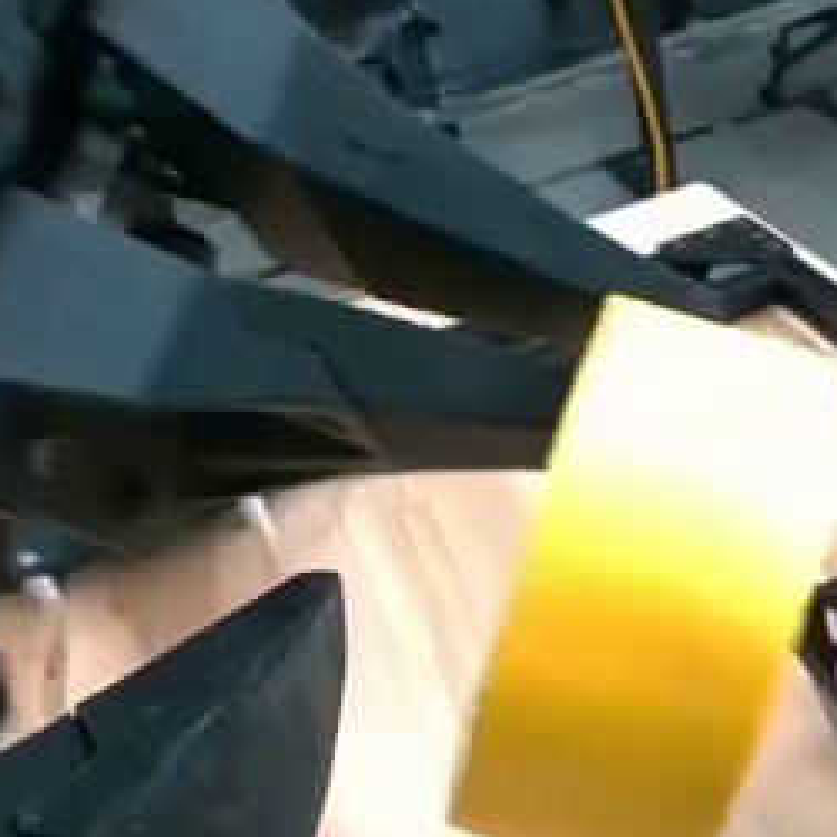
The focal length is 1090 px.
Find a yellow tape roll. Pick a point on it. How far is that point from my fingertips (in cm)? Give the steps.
Where the fingertips would meet: pixel (650, 616), depth ≈ 10.9 cm
Yellow tape roll: pixel (671, 570), depth ≈ 9.3 cm
Forward = object depth - fingertip depth = 9.3 - 10.9 = -1.6 cm
Right of the fingertips ≈ 0.0 cm
Down from the fingertips ≈ -0.6 cm
Total distance = √(forward² + right² + down²) = √((-1.6)² + 0.0² + (-0.6)²) = 1.7 cm
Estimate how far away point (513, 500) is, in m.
0.519
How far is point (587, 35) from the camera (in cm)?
337.3
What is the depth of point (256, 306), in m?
0.122
